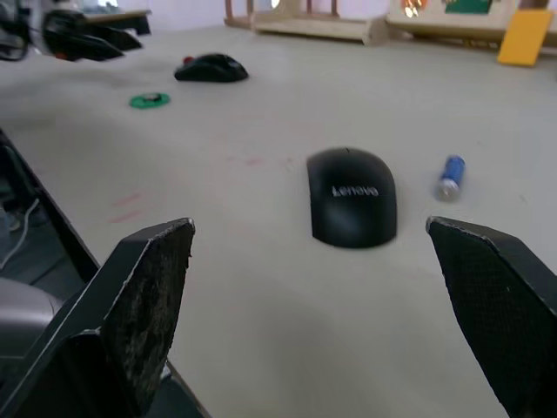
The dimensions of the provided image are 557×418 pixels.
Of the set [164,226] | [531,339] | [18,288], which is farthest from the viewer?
[18,288]

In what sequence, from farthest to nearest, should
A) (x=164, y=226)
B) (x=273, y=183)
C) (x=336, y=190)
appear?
(x=273, y=183), (x=336, y=190), (x=164, y=226)

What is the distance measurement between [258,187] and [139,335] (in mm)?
190

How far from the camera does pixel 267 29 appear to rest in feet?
2.79

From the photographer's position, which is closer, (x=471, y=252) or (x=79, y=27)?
(x=471, y=252)

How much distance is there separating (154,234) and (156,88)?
0.45 metres

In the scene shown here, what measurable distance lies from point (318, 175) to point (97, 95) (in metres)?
0.37

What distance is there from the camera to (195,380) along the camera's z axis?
0.437ft

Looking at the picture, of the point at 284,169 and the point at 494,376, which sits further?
the point at 284,169

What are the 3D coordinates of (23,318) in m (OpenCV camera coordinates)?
(-0.295, 0.131, 0.391)

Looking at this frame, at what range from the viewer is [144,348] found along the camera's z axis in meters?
0.07

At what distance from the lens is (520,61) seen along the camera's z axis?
1.706 ft

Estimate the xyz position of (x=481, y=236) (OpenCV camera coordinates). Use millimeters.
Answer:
(46, 7, 77)

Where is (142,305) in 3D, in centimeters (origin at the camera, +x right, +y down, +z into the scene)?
(-2.7, 2.0, 6.7)

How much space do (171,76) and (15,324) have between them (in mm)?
386

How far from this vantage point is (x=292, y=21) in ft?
2.75

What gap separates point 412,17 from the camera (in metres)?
0.68

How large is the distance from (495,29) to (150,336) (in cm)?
71.5

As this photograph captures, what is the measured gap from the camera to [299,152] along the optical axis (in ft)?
0.98

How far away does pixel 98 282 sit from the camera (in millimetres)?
63

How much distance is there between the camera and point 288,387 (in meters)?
0.13

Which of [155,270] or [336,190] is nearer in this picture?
[155,270]
